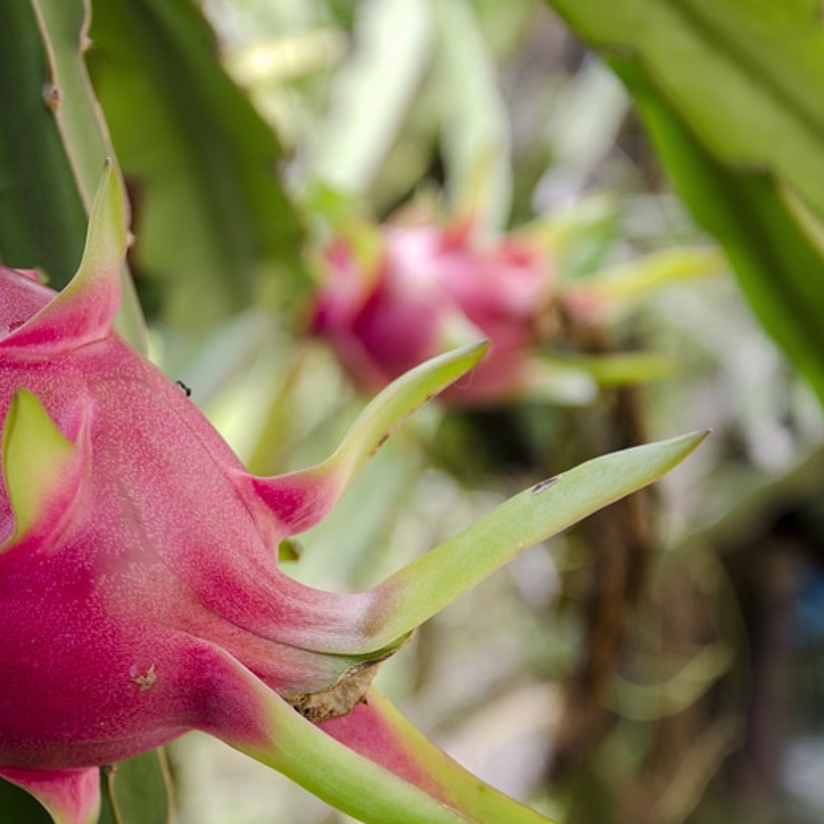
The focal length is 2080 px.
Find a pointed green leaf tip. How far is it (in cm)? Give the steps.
Position in the image: (513, 533)
Endpoints: (369, 619), (707, 431)
Span in the image = sqrt((707 - 369)**2 + (619 - 431)**2) = 387 px
Physical span ~ 5.5 cm
Distance from the camera = focal length * physical span / span in the image = 2080 * 5.5 / 387 = 29.6 cm
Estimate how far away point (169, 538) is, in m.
0.29
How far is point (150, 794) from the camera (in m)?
0.38
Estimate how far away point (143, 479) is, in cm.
29.6
